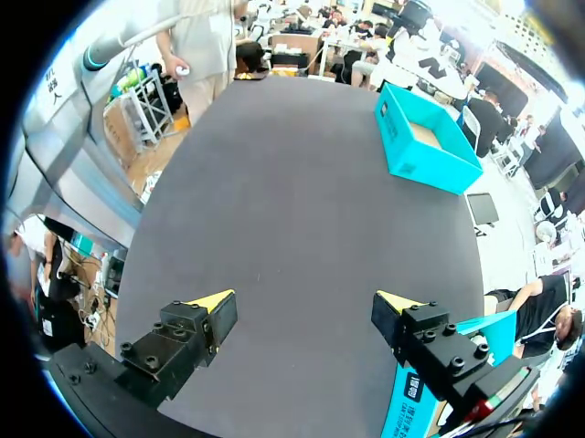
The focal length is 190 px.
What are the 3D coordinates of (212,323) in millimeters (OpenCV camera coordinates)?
(-45, 48, 76)

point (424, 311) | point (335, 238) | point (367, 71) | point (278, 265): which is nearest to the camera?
point (424, 311)

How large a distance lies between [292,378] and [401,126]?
0.631 metres

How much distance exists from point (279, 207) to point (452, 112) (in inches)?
181.09

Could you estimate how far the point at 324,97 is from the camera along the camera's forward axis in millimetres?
650

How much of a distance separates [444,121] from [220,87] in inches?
45.45

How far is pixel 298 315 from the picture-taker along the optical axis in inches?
12.65

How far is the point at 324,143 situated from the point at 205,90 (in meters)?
0.804

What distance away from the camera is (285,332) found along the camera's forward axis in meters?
0.305

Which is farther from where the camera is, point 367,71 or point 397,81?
point 367,71

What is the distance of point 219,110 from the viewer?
0.559m

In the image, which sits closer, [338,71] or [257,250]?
[257,250]

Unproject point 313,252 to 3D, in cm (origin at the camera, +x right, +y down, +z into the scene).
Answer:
(1.4, 5.5, 37.6)

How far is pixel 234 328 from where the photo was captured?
29.6 centimetres

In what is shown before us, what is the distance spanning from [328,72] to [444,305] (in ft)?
9.370

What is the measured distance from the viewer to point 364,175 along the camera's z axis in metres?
0.478

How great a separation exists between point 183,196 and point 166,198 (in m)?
0.052

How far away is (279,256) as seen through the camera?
1.196 feet

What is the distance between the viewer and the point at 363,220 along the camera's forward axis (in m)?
0.419

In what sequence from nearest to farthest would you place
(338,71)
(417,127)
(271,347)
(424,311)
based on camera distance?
(424,311)
(271,347)
(417,127)
(338,71)

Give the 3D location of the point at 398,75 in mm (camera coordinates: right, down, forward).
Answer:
(719, -1166, 1031)

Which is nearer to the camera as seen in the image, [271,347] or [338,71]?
[271,347]

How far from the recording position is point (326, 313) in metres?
0.327
